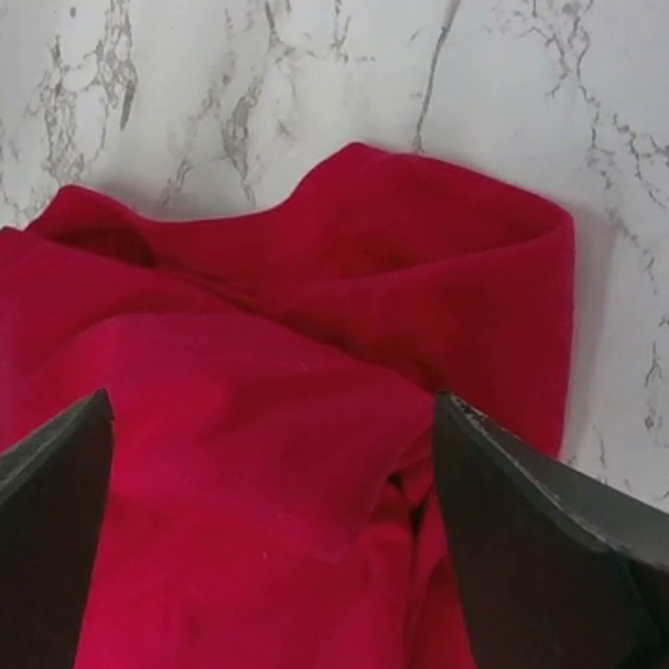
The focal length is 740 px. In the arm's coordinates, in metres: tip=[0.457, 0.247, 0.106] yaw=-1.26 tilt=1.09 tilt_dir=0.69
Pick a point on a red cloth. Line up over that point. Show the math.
Red cloth: at (273, 619)
Where the gripper would land: (386, 407)
Offset right in the image ≈ -0.037 m
Offset up in the image ≈ -0.060 m
Image right, in the arm's axes = (cos(yaw), sin(yaw)) = (cos(-1.26), sin(-1.26)) = (0.306, -0.952)
Image up, in the arm's axes = (-sin(yaw), cos(yaw)) = (0.952, 0.306)
Move = offset right × image right + offset up × image up = -0.037 × (0.306, -0.952) + (-0.060) × (0.952, 0.306) = (-0.068, 0.017) m
New position = tip + move = (0.457, 0.247) + (-0.068, 0.017) = (0.389, 0.264) m
Length of the move = √((-0.068)² + 0.017²) = 0.070 m
Lined up to begin with (within 0.02 m)? 0.070 ≥ 0.02, so no
